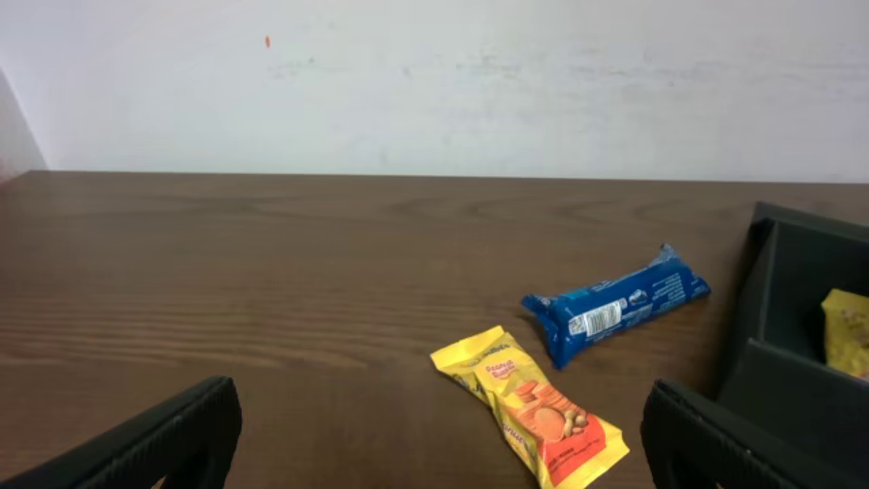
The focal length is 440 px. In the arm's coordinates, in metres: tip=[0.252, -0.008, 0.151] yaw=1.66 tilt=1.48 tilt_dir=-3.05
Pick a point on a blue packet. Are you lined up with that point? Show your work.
Blue packet: at (595, 311)
Going straight down, the gripper lands: below the picture
Error right in the picture ≈ 0.116 m
Error up in the picture ≈ 0.181 m
Picture right, in the arm's axes = (cos(yaw), sin(yaw)) = (cos(1.66), sin(1.66)) = (-0.089, 0.996)
Picture up, in the arm's axes = (-sin(yaw), cos(yaw)) = (-0.996, -0.089)
Move = error right × picture right + error up × picture up = 0.116 × (-0.089, 0.996) + 0.181 × (-0.996, -0.089) = (-0.191, 0.099) m
New position = tip + move = (0.252, -0.008) + (-0.191, 0.099) = (0.061, 0.091) m
Distance to move = √((-0.191)² + 0.099²) = 0.215 m
Lined up (within 0.02 m)? 0.215 ≥ 0.02, so no
